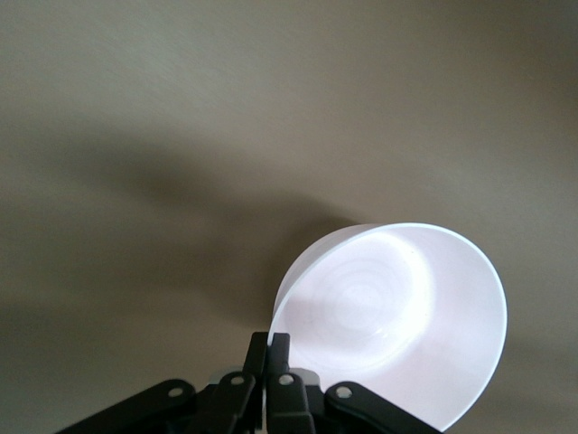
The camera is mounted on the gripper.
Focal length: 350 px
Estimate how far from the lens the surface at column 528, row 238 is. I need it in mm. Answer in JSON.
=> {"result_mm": 305}
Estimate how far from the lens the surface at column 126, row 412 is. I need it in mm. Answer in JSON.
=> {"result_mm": 99}
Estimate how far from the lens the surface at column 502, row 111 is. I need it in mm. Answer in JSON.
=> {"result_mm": 269}
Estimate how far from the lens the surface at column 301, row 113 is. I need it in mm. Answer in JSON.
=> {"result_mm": 229}
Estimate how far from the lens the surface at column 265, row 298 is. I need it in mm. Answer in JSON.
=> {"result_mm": 253}
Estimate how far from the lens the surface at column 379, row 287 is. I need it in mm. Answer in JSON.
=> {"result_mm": 213}
